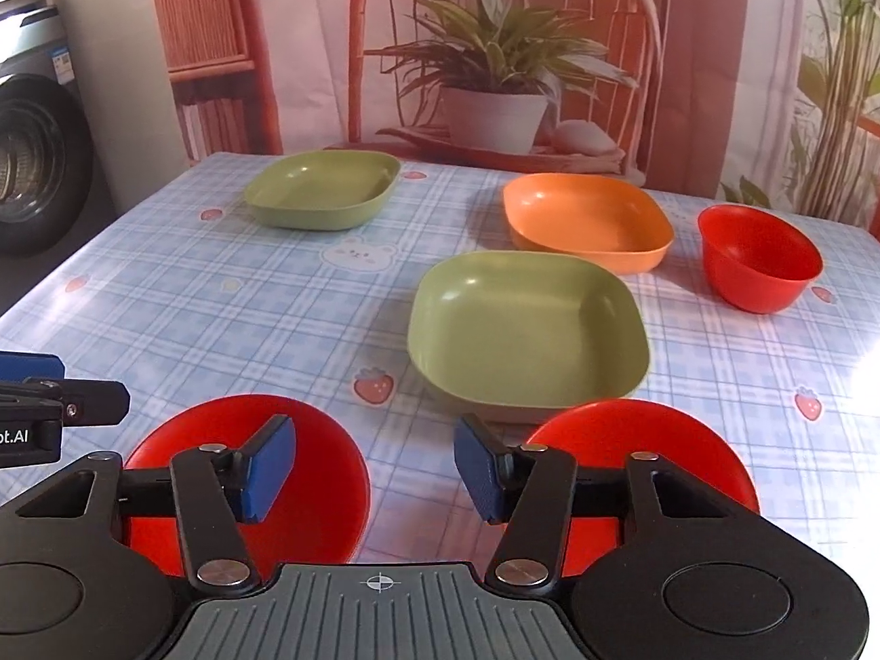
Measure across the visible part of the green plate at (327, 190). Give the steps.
Actual size ≈ 15.1 cm
Edge pixels: (245, 190), (392, 190)
Size in the image = 392 - 245 = 147 px
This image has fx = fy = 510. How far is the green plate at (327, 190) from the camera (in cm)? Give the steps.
Depth = focal length * actual size / size in the image = 510 * 15.1 / 147 = 52.4 cm
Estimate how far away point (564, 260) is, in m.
0.350
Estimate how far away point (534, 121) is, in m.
0.623
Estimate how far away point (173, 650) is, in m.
0.042
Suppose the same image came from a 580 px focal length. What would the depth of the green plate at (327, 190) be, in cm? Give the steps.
Depth = focal length * actual size / size in the image = 580 * 15.1 / 147 = 59.6 cm
